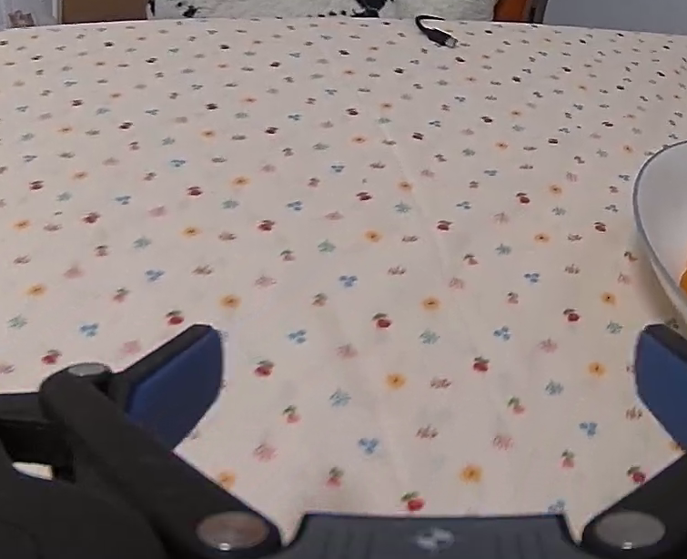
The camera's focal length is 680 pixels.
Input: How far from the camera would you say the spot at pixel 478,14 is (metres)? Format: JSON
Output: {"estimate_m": 0.811}
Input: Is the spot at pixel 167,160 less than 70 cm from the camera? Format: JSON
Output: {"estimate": true}
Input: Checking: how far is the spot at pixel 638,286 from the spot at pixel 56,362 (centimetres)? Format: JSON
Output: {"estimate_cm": 27.4}
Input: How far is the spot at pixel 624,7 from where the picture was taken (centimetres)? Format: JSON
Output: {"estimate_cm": 144.8}
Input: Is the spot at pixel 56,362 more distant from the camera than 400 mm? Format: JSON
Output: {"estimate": false}
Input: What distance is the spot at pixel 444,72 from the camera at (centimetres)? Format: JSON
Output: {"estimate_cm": 47.0}
